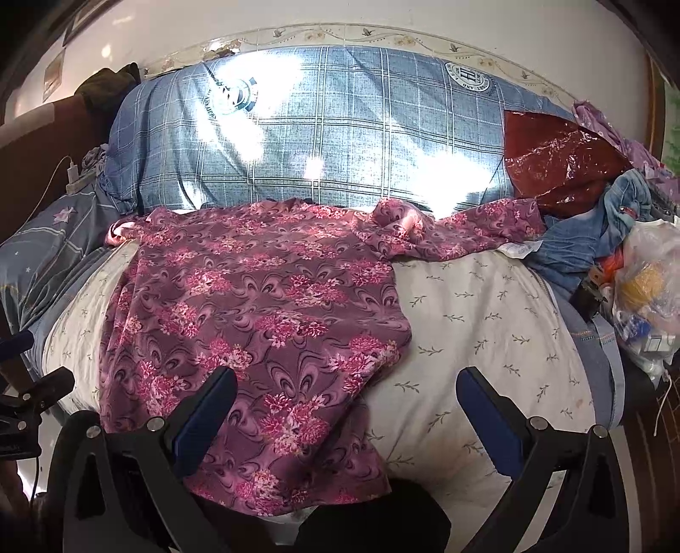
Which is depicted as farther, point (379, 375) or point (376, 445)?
point (379, 375)

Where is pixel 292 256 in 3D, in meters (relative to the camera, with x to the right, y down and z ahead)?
(-0.073, -0.049, 0.364)

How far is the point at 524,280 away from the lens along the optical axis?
35.5 centimetres

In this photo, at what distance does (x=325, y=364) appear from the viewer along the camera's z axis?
0.215 m

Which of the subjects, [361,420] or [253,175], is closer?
[361,420]

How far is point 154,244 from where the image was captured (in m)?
0.369

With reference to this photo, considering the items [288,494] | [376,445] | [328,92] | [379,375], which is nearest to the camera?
[288,494]

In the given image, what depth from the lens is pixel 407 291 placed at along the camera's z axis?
32.3 cm

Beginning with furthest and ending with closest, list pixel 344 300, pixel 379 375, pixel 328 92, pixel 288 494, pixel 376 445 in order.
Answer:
pixel 328 92
pixel 344 300
pixel 379 375
pixel 376 445
pixel 288 494

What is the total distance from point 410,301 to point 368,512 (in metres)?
0.238

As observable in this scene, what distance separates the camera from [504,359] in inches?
9.97

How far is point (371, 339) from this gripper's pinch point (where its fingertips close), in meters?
0.091

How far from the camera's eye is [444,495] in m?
0.175

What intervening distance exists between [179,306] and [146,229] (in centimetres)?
29.5

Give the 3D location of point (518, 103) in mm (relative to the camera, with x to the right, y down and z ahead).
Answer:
(460, -494, 436)

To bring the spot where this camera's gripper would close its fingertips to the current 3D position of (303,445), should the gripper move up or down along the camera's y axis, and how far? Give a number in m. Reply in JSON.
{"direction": "down", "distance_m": 0.080}

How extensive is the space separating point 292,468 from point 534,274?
0.474m

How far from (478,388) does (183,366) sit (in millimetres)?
255

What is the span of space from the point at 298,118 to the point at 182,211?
1.181 ft

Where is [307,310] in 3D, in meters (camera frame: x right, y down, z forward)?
(-0.038, 0.020, 0.270)

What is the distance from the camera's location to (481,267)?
0.371m

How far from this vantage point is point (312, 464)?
7.06 inches

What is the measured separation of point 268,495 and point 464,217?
55.2cm

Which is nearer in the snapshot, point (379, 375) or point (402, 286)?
point (379, 375)

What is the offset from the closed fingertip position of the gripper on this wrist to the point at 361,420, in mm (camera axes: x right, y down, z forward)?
(14, 71, 70)

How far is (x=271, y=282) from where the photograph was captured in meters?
0.314

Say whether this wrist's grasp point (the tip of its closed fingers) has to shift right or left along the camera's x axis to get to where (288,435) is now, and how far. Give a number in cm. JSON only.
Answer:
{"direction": "left", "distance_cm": 4.6}
